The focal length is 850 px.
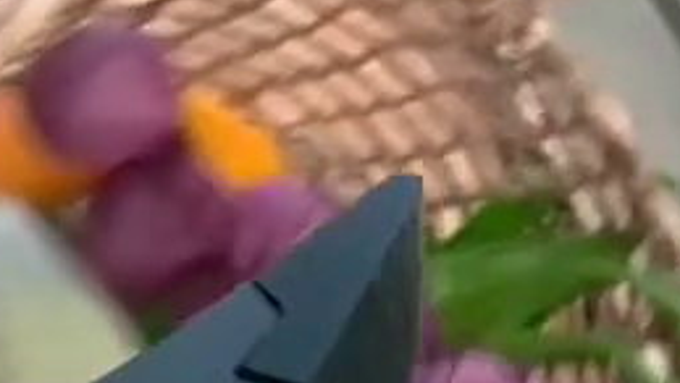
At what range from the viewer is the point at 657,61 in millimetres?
1820

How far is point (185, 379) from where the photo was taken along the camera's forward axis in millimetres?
65

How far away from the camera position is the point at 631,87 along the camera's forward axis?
1770 millimetres

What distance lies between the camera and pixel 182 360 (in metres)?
0.068

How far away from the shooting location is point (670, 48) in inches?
72.65

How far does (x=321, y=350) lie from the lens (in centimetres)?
6.8

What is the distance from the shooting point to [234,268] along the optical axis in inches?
9.67
